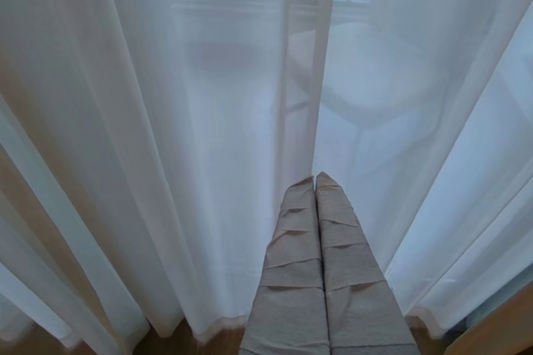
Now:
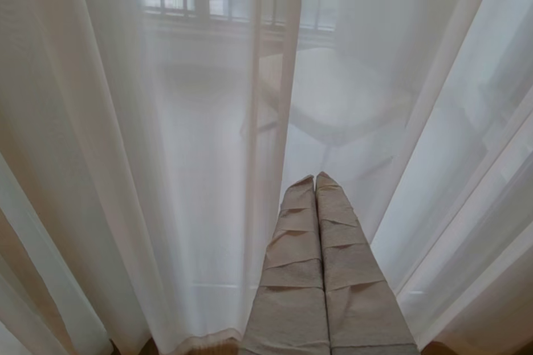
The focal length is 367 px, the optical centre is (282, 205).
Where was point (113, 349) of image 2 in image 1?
[150, 328]
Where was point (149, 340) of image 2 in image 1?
[182, 320]
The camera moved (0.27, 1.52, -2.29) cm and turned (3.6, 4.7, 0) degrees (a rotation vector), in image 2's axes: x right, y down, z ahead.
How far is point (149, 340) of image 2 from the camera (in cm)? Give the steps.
In image 1: (182, 320)
Lens distortion: small
Without the rotation = (182, 320) rotated by (-3.6, -4.7, 0) degrees = (146, 349)
Shift in y = 349 − 340 = 9 px, too small to triangulate
Estimated depth ≈ 117.5 cm
